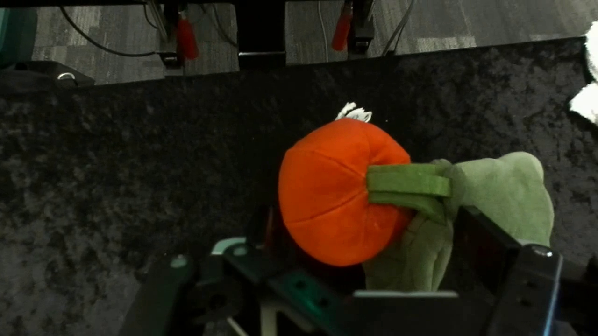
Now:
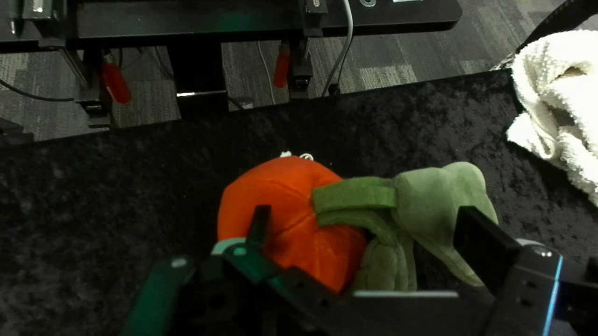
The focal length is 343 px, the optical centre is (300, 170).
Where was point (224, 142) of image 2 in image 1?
[290, 93]
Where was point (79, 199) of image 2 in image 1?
[167, 133]
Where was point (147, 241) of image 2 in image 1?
[221, 173]
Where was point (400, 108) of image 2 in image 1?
[460, 72]
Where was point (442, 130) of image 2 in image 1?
[501, 96]
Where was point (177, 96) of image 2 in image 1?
[239, 55]
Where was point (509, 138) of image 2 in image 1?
[572, 108]
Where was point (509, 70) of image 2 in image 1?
[583, 38]
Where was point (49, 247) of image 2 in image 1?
[144, 169]
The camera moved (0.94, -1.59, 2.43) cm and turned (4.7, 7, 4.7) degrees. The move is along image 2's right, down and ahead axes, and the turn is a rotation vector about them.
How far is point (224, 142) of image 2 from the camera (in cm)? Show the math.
In image 1: (290, 93)
Lens distortion: small
With the camera's turn undone = (290, 93) rotated by (-4.7, -7, -4.7) degrees = (243, 124)
Disparity in x = 243 - 224 = 19 px
Pixels from centre = 243 - 300 = -57 px
Depth = (focal length * move right - pixels from centre * move ahead) / disparity = (343 * 0.94 - (-57) * 2.43) / 19 = (322.42 - (-138.51)) / 19 = 460.93 / 19 = 24.3 cm
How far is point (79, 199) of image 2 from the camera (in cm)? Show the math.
In image 1: (167, 133)
Lens distortion: small
With the camera's turn undone = (167, 133) rotated by (-4.7, -7, -4.7) degrees = (115, 173)
Disparity in x = 115 - 79 = 36 px
Pixels from centre = 115 - 300 = -185 px
Depth = (focal length * move right - pixels from centre * move ahead) / disparity = (343 * 0.94 - (-185) * 2.43) / 36 = (322.42 - (-449.55)) / 36 = 771.97 / 36 = 21.4 cm
